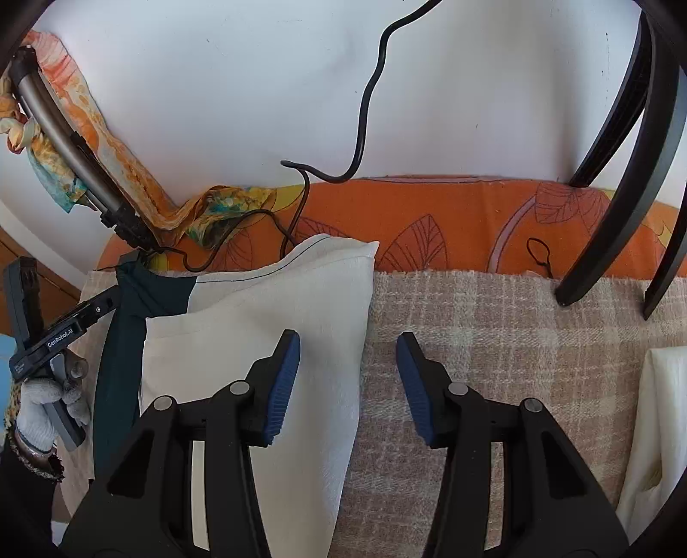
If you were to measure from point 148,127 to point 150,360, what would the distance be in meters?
0.19

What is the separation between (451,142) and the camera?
153mm

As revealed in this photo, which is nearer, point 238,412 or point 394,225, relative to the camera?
point 238,412

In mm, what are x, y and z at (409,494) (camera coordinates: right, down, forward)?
(31, 106, 90)

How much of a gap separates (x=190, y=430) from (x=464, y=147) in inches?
8.13

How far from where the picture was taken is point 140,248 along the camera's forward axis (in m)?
0.25

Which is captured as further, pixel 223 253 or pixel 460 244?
pixel 223 253

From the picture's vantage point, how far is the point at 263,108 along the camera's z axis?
151 mm

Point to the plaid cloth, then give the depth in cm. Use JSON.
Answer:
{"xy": [515, 326], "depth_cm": 11.2}

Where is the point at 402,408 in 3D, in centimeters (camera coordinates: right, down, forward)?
(2.8, 6.5, 11.2)

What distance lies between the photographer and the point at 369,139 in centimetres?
16.6

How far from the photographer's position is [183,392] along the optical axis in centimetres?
13.2

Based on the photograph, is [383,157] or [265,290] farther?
[383,157]

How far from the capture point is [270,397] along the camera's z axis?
0.07 m

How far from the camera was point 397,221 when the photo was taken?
171 mm

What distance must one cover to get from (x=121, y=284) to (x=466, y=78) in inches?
13.76

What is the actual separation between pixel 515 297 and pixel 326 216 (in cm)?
13.7

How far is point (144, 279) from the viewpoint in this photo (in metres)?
0.21
